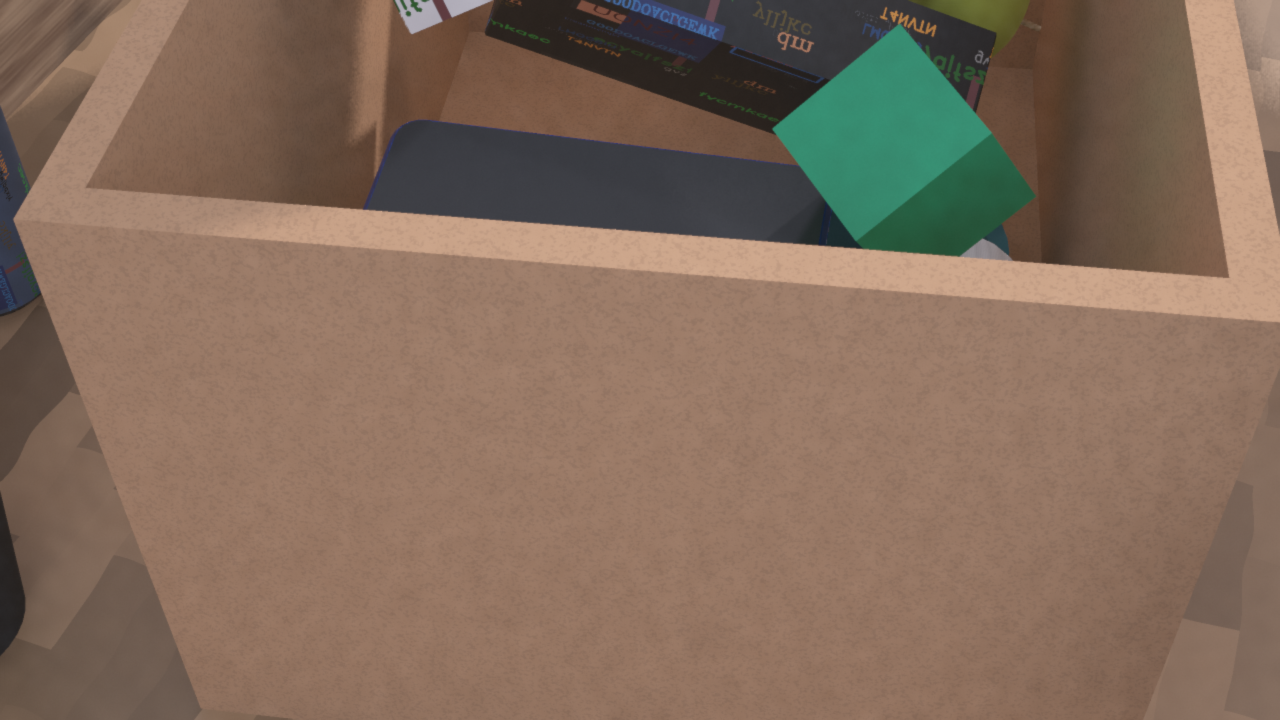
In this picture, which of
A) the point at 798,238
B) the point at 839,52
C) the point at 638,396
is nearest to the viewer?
the point at 638,396

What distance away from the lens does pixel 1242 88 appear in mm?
429

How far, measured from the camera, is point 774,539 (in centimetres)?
45.2

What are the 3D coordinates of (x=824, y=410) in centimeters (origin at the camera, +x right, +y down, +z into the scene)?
(4.6, 1.3, 41.1)

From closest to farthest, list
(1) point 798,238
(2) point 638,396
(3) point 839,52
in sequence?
(2) point 638,396, (1) point 798,238, (3) point 839,52

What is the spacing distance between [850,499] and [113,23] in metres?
0.551

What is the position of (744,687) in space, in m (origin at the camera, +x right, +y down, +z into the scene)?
(0.032, 0.100, 0.507)

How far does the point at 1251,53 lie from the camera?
80.4 centimetres

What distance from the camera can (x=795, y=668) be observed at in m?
0.495

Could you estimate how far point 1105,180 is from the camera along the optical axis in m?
0.559

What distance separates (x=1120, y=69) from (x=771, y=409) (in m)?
0.214

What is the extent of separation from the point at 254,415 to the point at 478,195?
114 millimetres

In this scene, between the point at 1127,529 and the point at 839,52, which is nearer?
the point at 1127,529

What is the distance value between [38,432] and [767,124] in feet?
1.019

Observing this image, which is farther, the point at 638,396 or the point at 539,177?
the point at 539,177

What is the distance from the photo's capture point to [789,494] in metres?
0.437

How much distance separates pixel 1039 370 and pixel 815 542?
8.8cm

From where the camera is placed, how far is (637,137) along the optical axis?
761 mm

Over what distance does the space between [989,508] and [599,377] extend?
108 millimetres

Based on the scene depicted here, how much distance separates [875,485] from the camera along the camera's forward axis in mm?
430

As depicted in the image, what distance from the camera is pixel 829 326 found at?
0.390 m

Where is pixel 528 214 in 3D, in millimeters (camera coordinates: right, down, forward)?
(-35, -45, 514)
